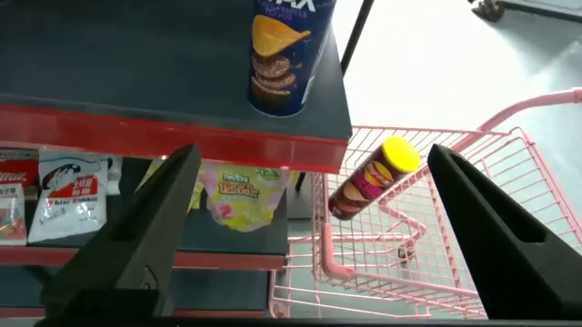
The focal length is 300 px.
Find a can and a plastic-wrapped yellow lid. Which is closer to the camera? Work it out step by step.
Can: at (292, 22), depth ≈ 22.6 cm
Plastic-wrapped yellow lid: at (401, 154), depth ≈ 48.6 cm
Depths: 22.6 < 48.6
Answer: can
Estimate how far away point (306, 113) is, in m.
0.319
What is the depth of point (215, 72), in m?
0.332
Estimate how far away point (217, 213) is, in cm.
63.2
